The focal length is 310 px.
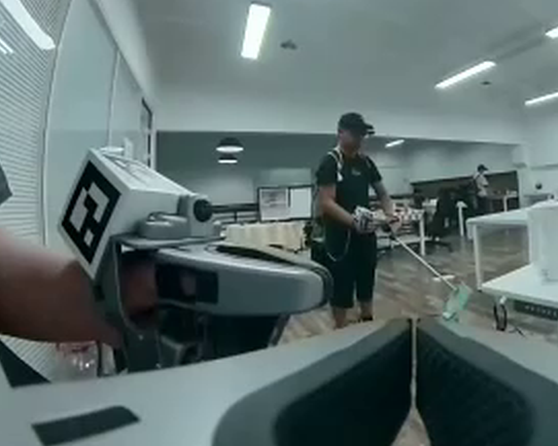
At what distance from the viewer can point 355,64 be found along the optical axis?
5086mm

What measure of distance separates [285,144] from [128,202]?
20.341 ft

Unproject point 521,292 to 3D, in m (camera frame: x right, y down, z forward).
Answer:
(0.618, 0.221, 0.661)

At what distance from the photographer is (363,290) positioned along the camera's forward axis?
2158 millimetres

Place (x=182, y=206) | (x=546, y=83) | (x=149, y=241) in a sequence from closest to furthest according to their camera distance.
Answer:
(x=149, y=241) < (x=182, y=206) < (x=546, y=83)

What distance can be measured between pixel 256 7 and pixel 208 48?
2427mm

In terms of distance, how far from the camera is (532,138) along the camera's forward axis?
4.865 metres

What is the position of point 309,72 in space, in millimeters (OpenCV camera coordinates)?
(405, -2611, 5165)

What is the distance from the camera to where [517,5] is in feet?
8.762

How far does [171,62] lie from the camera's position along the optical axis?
4791 mm

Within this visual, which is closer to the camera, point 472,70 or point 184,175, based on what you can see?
point 472,70

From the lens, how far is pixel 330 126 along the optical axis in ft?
17.210

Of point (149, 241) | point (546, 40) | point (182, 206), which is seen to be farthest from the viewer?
point (546, 40)

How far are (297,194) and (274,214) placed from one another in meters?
0.427

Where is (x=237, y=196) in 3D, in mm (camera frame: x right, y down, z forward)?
(-792, -500, 6311)

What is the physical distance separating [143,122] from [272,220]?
2.128 m

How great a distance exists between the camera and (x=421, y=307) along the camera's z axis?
8.913 feet

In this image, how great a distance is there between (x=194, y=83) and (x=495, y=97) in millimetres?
5788

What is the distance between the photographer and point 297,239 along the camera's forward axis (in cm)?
399.7

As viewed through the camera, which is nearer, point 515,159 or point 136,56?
point 136,56

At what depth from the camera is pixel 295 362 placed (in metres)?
0.085

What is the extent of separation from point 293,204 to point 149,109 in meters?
2.444
